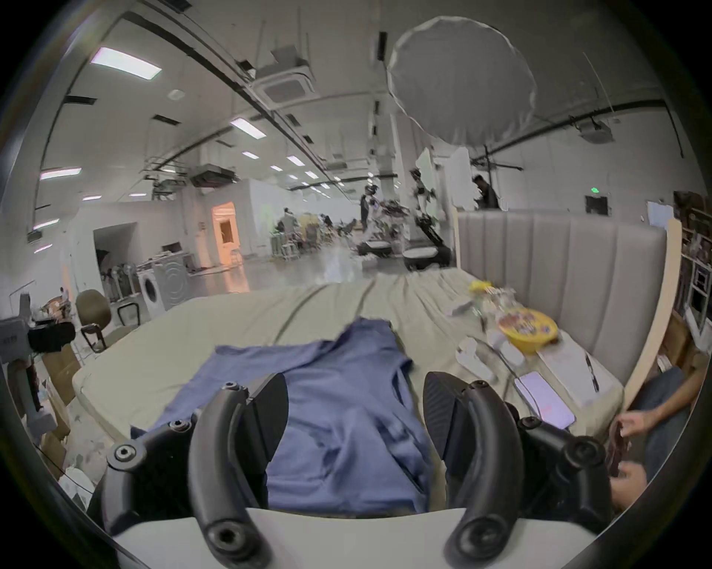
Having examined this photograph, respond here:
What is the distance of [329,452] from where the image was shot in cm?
25.6

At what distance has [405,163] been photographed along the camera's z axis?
5328 mm

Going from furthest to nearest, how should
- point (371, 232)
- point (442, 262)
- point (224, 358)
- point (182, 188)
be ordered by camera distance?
point (182, 188) → point (371, 232) → point (442, 262) → point (224, 358)

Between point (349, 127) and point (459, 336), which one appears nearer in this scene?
point (459, 336)

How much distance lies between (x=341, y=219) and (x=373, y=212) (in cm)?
336.8

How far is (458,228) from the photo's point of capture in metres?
1.104

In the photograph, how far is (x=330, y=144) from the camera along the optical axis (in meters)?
6.730

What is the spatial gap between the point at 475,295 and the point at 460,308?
0.161m

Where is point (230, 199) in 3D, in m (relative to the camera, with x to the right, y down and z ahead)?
(-4.488, -3.046, 6.223)

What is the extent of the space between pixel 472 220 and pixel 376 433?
103.1 centimetres

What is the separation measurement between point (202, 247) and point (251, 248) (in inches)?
78.01

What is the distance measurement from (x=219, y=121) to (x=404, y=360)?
6.814 metres

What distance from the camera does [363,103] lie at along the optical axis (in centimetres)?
509.6

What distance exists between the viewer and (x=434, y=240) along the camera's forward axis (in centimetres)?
291.9

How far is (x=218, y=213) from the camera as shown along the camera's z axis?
6.284 m

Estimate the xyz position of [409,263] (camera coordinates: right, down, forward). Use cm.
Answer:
(77.9, -30.1, 298.1)

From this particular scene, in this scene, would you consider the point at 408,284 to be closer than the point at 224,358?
No

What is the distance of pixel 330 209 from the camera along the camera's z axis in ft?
23.590

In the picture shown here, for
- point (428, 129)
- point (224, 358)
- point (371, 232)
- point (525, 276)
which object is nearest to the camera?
point (224, 358)

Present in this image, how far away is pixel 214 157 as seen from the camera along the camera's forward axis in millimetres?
5450

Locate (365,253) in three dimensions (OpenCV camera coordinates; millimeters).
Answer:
(185, -626, 4194)

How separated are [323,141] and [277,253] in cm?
458.4
